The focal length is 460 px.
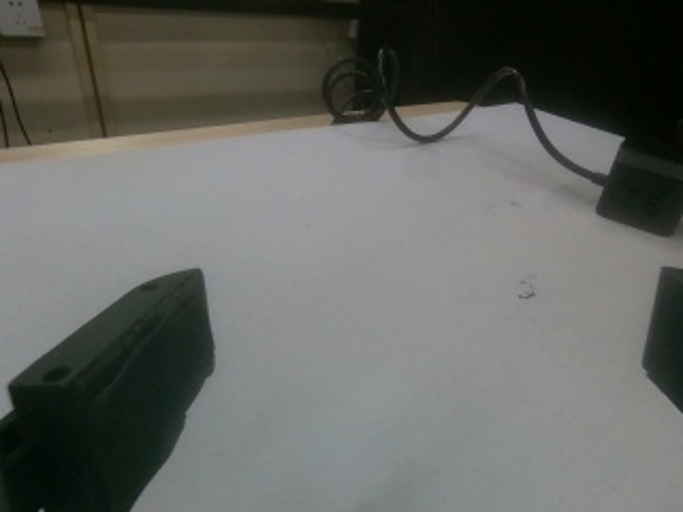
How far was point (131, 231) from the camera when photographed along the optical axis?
28.2cm

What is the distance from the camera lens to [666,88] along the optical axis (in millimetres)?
724

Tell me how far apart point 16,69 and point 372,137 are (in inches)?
46.31

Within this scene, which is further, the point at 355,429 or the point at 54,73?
the point at 54,73

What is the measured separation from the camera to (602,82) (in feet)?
2.68

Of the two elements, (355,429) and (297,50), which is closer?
(355,429)

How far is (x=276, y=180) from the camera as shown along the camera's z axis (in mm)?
362

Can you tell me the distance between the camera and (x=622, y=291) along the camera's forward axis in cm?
26.9

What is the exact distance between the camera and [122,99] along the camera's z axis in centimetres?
138.7

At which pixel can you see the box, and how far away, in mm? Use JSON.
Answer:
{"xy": [647, 190], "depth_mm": 324}

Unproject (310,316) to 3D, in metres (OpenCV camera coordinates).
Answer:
(-0.014, 0.030, 0.228)

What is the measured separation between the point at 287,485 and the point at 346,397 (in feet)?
0.14

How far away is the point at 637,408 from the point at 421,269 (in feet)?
0.42

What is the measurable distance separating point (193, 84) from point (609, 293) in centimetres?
146.2

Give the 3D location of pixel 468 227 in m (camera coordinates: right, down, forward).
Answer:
(0.091, -0.021, 0.325)

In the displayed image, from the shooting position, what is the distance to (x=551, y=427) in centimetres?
18.0

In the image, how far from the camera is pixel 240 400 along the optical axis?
0.600 feet

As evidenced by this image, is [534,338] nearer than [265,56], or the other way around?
[534,338]
